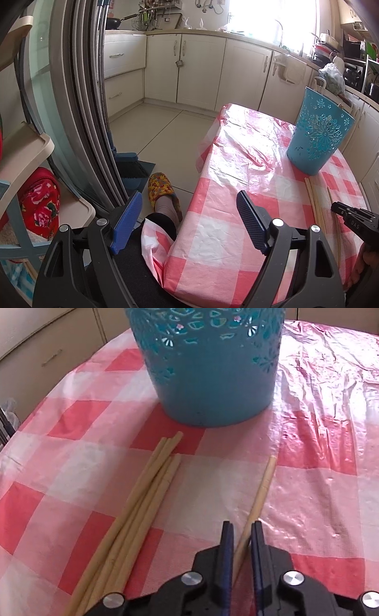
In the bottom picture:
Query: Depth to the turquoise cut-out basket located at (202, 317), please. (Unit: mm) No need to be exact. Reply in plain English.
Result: I'd estimate 119 mm.
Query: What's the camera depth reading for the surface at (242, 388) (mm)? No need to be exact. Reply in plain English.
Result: The camera is 162 mm from the surface at (242, 388).
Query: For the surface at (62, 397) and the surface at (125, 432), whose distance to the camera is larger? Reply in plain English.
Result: The farther one is the surface at (62, 397).
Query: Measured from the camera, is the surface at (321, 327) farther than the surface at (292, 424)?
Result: yes
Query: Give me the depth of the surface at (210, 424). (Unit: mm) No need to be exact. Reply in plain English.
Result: 186 mm.
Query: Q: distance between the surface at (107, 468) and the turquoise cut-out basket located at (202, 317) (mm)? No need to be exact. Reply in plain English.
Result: It comes to 121 mm.
